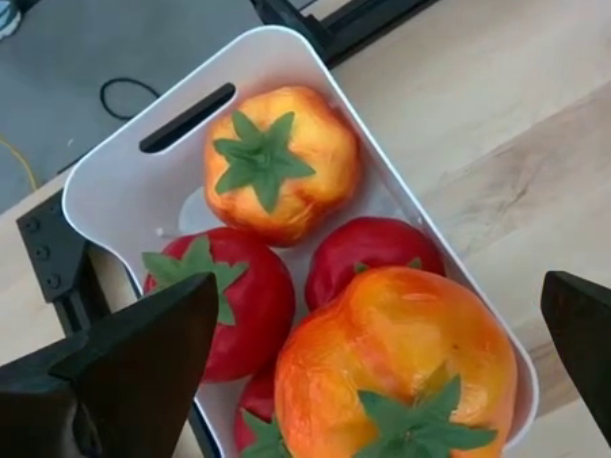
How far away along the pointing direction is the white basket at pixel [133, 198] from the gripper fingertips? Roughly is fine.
13 centimeters

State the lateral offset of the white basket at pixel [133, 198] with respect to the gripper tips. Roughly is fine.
Left by 12 centimeters

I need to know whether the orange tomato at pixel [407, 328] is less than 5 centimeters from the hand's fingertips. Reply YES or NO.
YES

